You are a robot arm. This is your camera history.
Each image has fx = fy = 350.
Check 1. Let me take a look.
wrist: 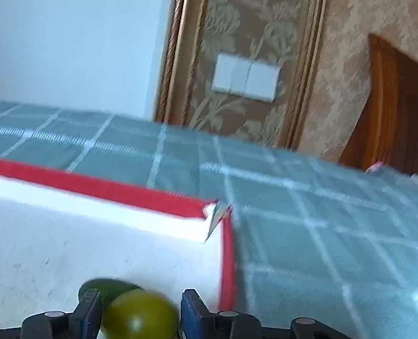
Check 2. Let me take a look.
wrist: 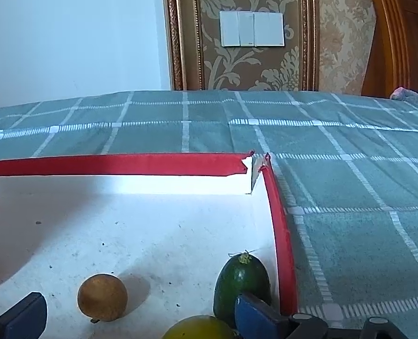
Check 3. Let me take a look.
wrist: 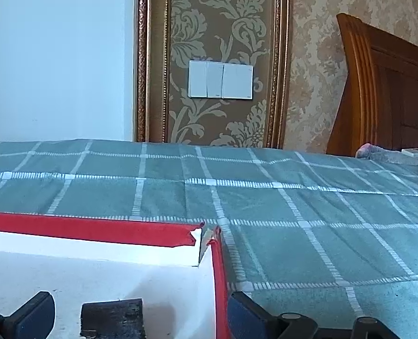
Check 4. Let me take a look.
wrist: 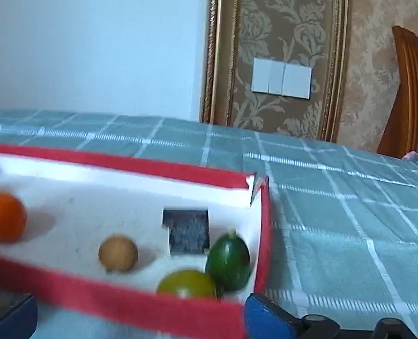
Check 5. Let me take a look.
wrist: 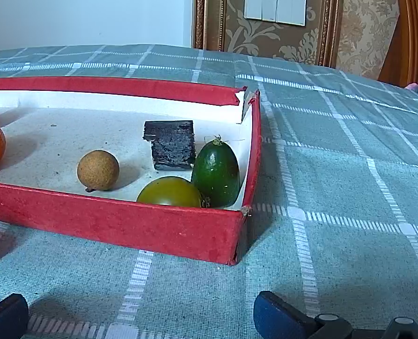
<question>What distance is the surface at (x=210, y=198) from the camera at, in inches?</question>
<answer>Approx. 8.3in.</answer>
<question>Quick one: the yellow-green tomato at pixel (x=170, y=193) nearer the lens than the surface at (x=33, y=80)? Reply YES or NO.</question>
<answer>YES.</answer>
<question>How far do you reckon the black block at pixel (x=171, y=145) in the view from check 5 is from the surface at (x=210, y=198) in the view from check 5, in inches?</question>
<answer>Approx. 1.9in.</answer>
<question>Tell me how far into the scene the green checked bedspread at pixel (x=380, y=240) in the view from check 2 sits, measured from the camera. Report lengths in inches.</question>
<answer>Approx. 9.7in.</answer>
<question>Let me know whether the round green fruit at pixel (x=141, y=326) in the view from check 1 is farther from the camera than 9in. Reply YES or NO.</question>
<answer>NO.</answer>
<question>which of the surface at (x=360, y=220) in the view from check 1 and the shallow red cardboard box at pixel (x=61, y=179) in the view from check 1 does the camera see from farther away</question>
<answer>The surface at (x=360, y=220) in the view from check 1.</answer>
